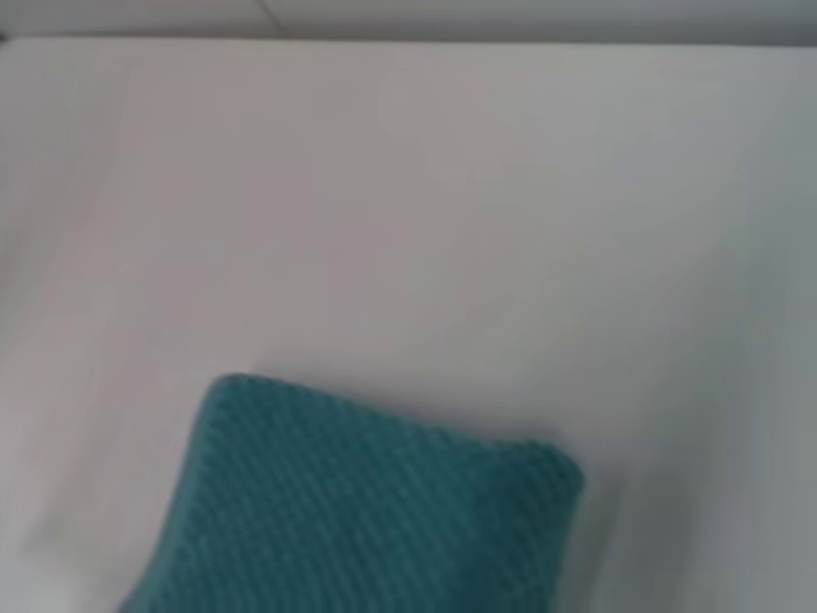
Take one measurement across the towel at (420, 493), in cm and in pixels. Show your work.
Real span ≈ 19.5 cm
Opposite edges: (174, 493), (580, 493)
Apparent span = 580 − 174 = 406 px
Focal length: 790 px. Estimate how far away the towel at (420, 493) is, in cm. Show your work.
Distance = focal length × real span ÷ apparent span = 790 × 19.5 ÷ 406 = 37.9 cm
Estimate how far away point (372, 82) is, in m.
0.455
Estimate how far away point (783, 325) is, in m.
0.318
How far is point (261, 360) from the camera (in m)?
0.404
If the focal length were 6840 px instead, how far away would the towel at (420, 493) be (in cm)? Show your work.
Distance = focal length × real span ÷ apparent span = 6840 × 19.5 ÷ 406 = 328.5 cm
